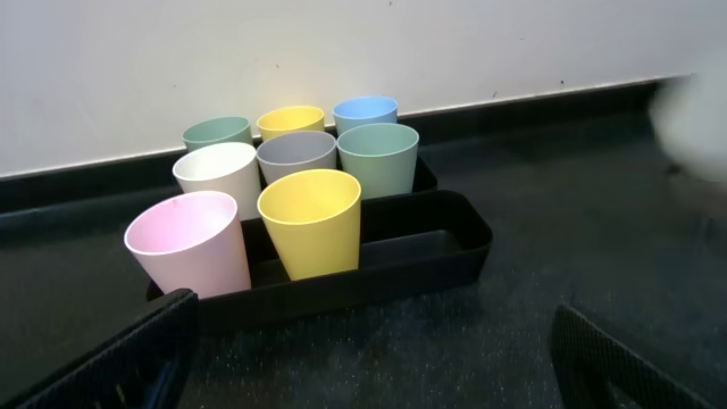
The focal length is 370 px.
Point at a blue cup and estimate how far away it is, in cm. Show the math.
Position in the image: (377, 113)
Endpoints: (335, 119), (396, 106)
Size in the image = sqrt((396 - 335)^2 + (119 - 106)^2) = 62 px
Physical size ≈ 7.2 cm
Depth = focal length * physical size / size in the image = 370 * 7.2 / 62 = 43.0 cm
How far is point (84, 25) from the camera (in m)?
0.421
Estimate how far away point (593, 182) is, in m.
0.416
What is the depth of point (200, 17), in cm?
43.4
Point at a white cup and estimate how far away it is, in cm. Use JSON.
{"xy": [210, 164], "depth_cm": 37.4}
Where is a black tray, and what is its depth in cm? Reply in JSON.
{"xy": [425, 231], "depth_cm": 36.7}
